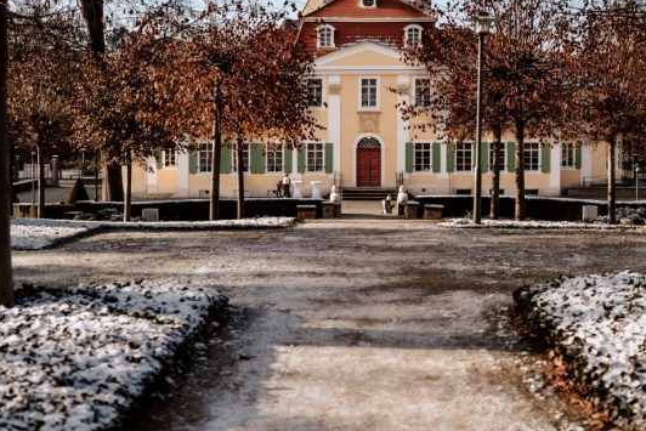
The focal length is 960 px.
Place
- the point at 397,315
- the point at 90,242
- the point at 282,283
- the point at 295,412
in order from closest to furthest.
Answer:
the point at 295,412 < the point at 397,315 < the point at 282,283 < the point at 90,242

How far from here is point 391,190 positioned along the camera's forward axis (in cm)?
4218

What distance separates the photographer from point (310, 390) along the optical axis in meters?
7.81

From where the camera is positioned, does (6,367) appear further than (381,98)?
No

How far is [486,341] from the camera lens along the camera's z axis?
364 inches

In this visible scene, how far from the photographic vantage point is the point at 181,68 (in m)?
25.5

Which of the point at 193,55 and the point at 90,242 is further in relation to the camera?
the point at 193,55

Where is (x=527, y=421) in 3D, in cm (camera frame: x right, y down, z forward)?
(149, 150, 702)

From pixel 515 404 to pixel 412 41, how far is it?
118 ft

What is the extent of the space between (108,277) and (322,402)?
6.19 m

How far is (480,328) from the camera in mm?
9804

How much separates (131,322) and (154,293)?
5.14ft

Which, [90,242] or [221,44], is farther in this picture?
[221,44]

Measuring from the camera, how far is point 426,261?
14.6 metres

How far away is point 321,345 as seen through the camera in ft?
30.1

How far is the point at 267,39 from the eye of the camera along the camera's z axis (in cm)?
2597

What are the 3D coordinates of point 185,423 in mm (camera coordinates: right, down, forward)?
(-999, 1505, 7144)

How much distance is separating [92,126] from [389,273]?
15.8 metres

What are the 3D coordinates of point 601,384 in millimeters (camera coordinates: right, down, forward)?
(2125, 1283, 7310)

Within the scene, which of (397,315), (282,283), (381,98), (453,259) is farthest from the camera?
(381,98)

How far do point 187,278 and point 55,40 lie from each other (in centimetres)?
351

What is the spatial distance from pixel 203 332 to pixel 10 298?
2.02m

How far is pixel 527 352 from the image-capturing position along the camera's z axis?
29.0 feet
